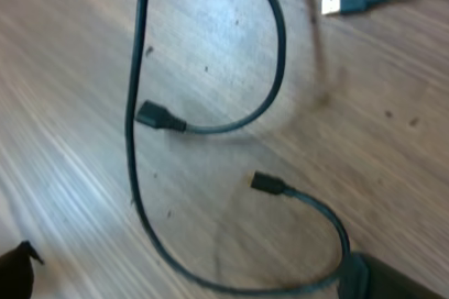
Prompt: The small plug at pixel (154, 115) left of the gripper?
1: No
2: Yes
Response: 2

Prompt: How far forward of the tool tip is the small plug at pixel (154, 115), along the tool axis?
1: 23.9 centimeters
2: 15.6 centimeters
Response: 1

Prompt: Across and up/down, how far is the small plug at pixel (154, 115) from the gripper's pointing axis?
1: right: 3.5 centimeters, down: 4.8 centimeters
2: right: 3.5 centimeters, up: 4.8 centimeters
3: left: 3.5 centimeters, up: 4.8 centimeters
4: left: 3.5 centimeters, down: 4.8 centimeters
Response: 4

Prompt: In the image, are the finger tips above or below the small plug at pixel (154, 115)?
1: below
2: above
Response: 1

